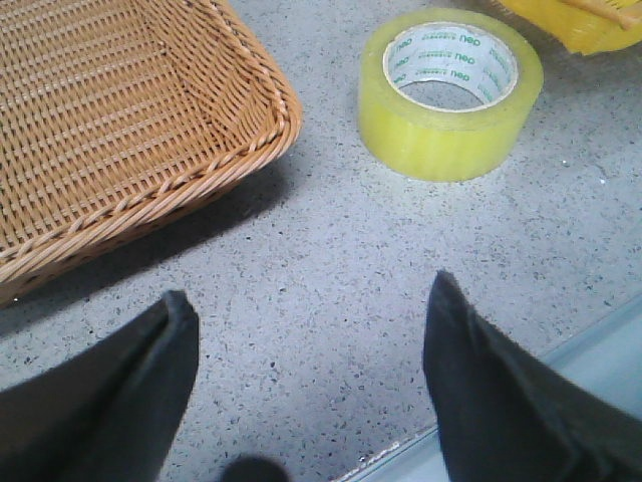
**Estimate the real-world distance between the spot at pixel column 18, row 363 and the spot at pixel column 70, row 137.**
About 0.144 m

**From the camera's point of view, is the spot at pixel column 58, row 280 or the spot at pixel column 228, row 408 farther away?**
The spot at pixel column 58, row 280

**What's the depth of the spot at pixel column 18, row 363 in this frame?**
About 0.259 m

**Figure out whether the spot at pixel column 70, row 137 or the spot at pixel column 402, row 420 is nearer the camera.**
The spot at pixel column 402, row 420

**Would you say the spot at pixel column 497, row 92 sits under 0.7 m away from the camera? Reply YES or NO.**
YES

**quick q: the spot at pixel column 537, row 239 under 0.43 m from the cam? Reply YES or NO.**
YES

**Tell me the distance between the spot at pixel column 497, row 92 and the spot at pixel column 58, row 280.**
About 0.296 m

